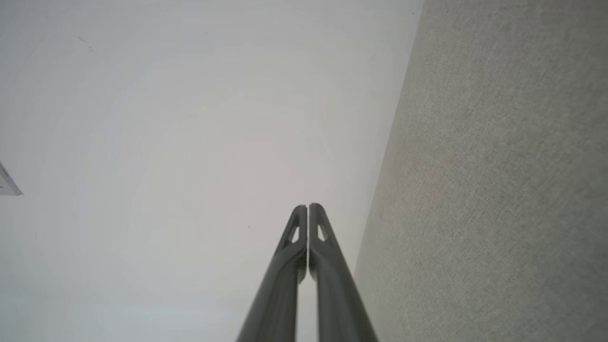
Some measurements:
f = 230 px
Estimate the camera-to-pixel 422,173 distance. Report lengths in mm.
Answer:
Around 273mm
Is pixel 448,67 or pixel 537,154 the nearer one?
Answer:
Pixel 537,154
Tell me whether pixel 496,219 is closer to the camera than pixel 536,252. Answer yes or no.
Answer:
No
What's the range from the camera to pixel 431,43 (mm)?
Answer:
Around 274mm
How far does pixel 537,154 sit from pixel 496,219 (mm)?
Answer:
Around 55mm
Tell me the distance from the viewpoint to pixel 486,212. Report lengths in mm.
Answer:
Around 175mm
